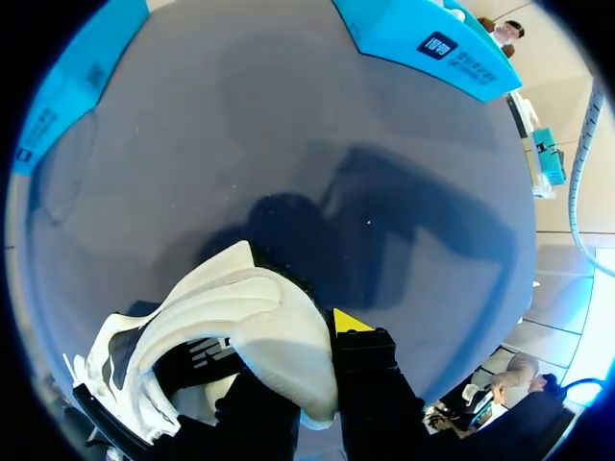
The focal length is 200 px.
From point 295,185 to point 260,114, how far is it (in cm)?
8.6

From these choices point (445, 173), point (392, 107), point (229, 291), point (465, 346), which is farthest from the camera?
point (465, 346)

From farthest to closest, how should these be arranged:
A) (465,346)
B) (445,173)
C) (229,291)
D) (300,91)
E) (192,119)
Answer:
(465,346)
(445,173)
(300,91)
(192,119)
(229,291)

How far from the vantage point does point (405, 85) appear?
0.220 metres

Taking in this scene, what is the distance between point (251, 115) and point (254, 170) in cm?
6.1

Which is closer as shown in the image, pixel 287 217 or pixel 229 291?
pixel 229 291

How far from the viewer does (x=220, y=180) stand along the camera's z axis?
0.166 metres

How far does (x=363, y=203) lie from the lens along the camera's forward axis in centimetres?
20.3

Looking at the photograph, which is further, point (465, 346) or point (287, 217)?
point (465, 346)

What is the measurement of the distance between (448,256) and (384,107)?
218mm

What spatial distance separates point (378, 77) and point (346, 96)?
2.94 inches

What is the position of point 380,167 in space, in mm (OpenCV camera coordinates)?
(65, -76, 208)

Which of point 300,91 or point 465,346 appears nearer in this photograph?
point 300,91

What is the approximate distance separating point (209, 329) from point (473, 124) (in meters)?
0.478

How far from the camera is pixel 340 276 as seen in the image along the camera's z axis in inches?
7.85

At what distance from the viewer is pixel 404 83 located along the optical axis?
0.720 feet

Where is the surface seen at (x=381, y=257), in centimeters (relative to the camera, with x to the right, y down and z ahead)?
(6.6, 2.3, 21.1)

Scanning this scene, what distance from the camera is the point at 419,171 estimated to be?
22.4 cm

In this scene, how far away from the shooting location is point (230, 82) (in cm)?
16.0

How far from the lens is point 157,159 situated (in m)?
0.145

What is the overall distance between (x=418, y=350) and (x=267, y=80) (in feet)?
1.314

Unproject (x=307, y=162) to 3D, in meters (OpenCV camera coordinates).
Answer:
(-0.013, -0.071, 0.187)

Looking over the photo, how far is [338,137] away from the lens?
0.194 meters
